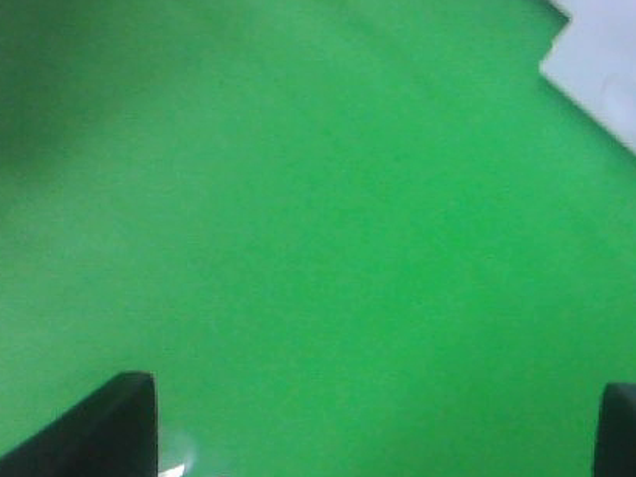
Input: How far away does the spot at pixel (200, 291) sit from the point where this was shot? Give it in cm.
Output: Roughly 33.8 centimeters.
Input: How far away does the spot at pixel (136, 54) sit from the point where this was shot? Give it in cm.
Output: Roughly 36.2 centimeters.
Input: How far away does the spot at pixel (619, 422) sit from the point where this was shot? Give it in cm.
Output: Roughly 11.0 centimeters.
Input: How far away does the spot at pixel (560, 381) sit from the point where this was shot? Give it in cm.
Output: Roughly 33.8 centimeters.
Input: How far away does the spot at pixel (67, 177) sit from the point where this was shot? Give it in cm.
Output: Roughly 34.8 centimeters.
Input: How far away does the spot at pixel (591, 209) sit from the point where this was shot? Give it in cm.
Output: Roughly 35.7 centimeters.
